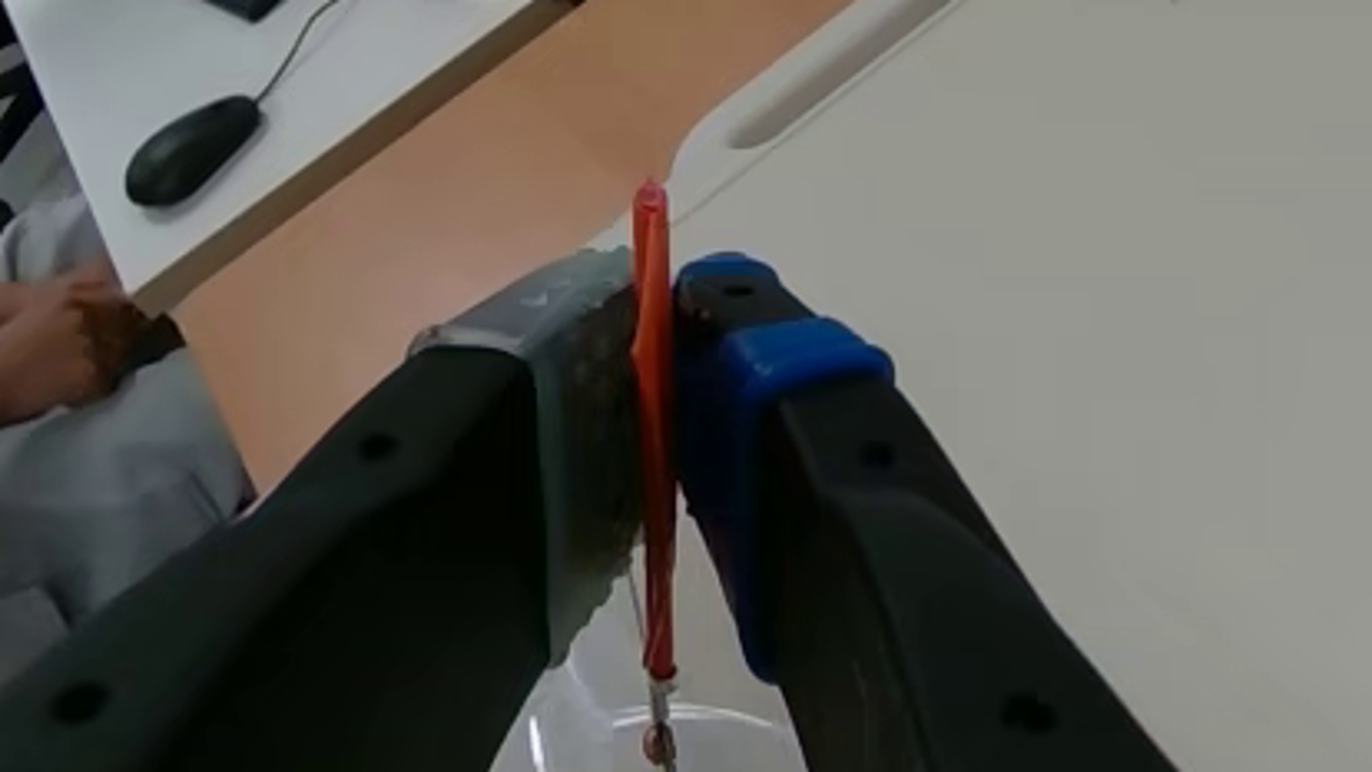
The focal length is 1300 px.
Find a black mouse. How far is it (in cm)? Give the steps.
Location: (200, 140)
Edge pixels: (134, 200), (246, 97)
Apparent size = √((246 - 134)² + (200 - 97)²) = 152 px
True size ≈ 10.2 cm
Distance from the camera = focal length · true size / apparent size = 1300 · 10.2 / 152 = 87.2 cm
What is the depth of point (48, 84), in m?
1.049
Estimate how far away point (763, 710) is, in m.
0.280
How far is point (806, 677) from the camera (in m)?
0.095
